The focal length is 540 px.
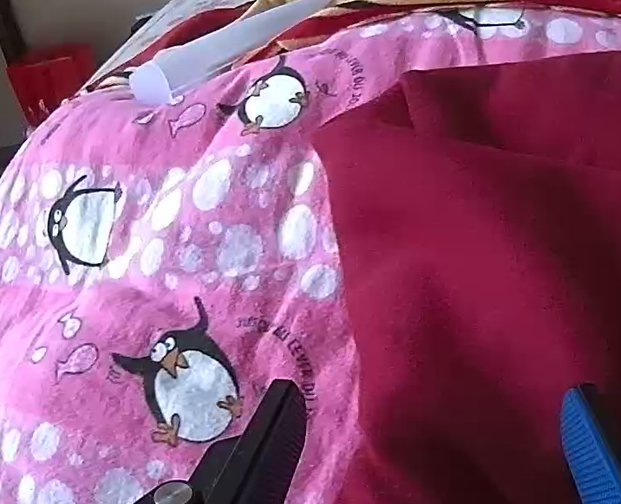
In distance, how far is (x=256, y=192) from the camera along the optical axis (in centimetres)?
22.0

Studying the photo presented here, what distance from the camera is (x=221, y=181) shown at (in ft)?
0.74

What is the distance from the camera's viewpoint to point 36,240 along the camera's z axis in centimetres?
26.8

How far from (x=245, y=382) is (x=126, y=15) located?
4.523 ft

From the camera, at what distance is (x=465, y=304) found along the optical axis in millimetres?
149

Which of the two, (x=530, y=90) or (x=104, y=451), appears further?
(x=530, y=90)

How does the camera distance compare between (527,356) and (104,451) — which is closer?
(527,356)

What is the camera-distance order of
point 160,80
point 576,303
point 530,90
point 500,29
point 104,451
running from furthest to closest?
point 160,80 → point 500,29 → point 530,90 → point 104,451 → point 576,303

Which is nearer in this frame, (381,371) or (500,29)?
(381,371)

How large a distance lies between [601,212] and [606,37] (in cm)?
13.3

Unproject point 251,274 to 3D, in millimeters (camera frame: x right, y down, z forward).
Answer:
(-23, 8, 206)

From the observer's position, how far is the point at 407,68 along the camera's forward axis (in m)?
0.23

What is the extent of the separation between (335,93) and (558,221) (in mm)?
124

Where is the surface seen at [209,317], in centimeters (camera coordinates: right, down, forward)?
(-3.8, 2.4, 19.8)

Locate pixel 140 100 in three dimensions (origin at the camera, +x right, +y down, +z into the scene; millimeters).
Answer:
(-102, -87, 294)

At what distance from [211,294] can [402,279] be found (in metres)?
0.08

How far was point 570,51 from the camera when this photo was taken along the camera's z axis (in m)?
0.22

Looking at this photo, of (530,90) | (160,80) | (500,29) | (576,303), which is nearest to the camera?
(576,303)

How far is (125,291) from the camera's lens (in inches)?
8.52

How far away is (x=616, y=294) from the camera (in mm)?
132

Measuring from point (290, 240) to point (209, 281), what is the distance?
3.6 cm

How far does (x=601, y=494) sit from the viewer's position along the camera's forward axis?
77mm

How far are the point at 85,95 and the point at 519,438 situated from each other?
329 millimetres
